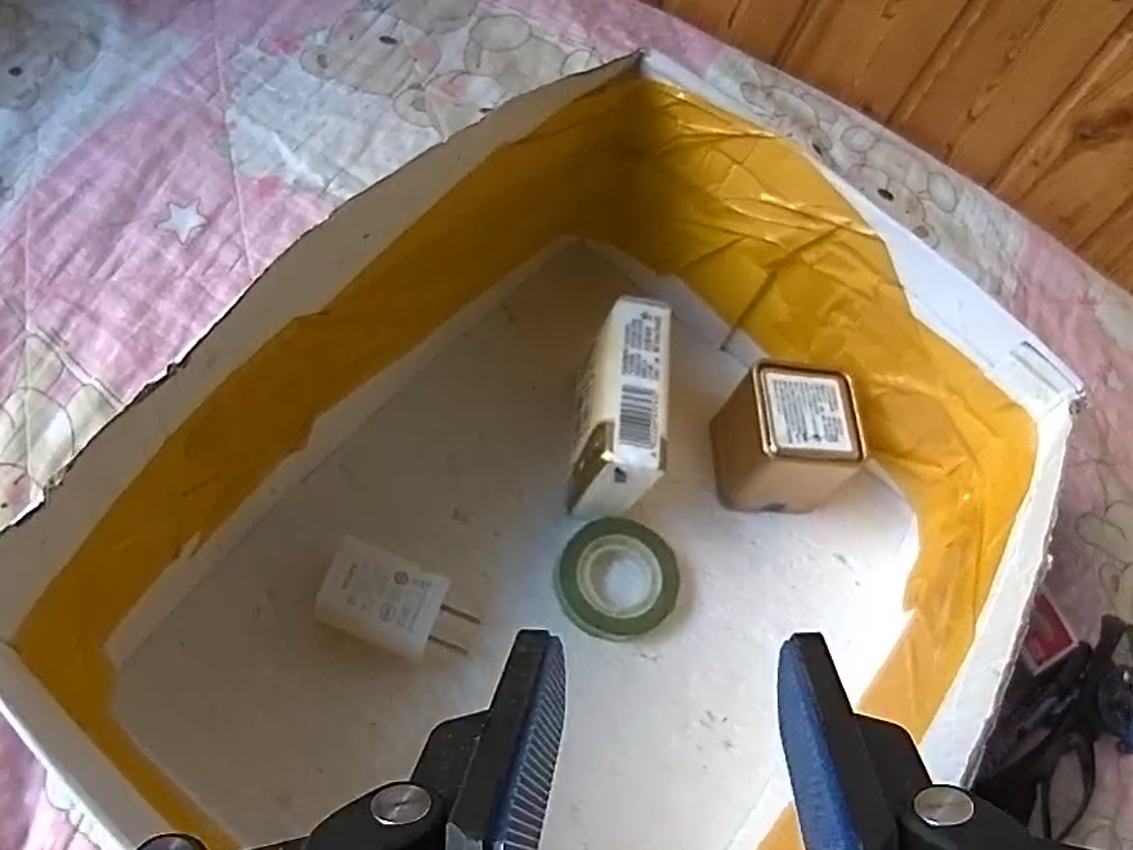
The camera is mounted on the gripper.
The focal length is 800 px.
depth from camera for the pink quilt at 220,68 365 millimetres
Exceeds 30 millimetres in width: the green tape roll at 621,581? Return a boolean. true
